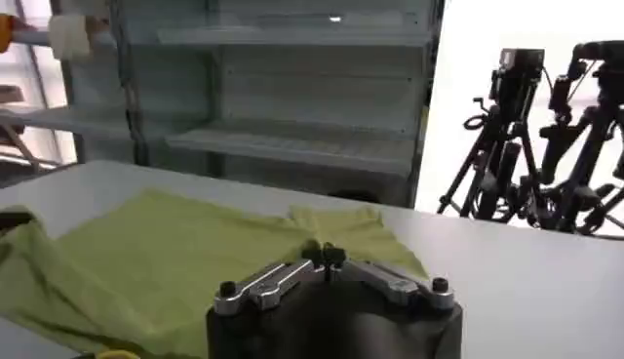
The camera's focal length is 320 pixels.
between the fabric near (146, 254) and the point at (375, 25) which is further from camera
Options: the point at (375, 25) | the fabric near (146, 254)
the point at (375, 25)
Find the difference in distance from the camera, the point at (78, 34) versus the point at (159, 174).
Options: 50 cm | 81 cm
50 cm
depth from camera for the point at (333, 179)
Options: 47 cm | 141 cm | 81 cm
141 cm
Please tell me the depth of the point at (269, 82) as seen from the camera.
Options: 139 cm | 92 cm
139 cm
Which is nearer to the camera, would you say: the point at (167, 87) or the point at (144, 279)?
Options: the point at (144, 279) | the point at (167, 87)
the point at (144, 279)
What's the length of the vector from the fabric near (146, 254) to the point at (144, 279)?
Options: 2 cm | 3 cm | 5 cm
5 cm
